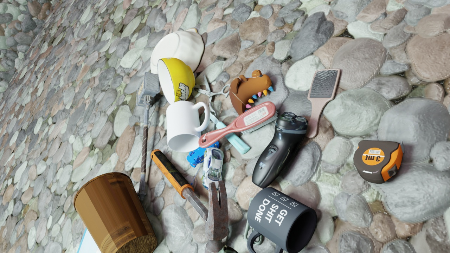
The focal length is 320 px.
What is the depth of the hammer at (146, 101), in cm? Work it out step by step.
Edge pixels: (156, 74), (139, 199)
Real span parallel to the image plane ≈ 31.9 cm
Apparent span = sqrt((156 - 139)^2 + (199 - 74)^2) = 126 px
Distance from the camera = focal length * real span / apparent span = 320 * 31.9 / 126 = 81.0 cm
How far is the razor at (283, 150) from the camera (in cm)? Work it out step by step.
Edge pixels: (296, 115), (261, 188)
Real span parallel to the image plane ≈ 13.8 cm
Apparent span = sqrt((296 - 261)^2 + (188 - 115)^2) = 81 px
Distance from the camera = focal length * real span / apparent span = 320 * 13.8 / 81 = 54.5 cm
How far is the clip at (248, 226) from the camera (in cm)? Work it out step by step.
Edge pixels: (249, 199), (261, 243)
Real span parallel to the image plane ≈ 7.7 cm
Apparent span = sqrt((261 - 249)^2 + (243 - 199)^2) = 46 px
Distance from the camera = focal length * real span / apparent span = 320 * 7.7 / 46 = 53.6 cm
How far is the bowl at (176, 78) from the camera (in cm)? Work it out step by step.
Edge pixels: (171, 57), (171, 104)
Real span parallel to the image plane ≈ 11.4 cm
Apparent span = 104 - 57 = 47 px
Distance from the camera = focal length * real span / apparent span = 320 * 11.4 / 47 = 77.6 cm
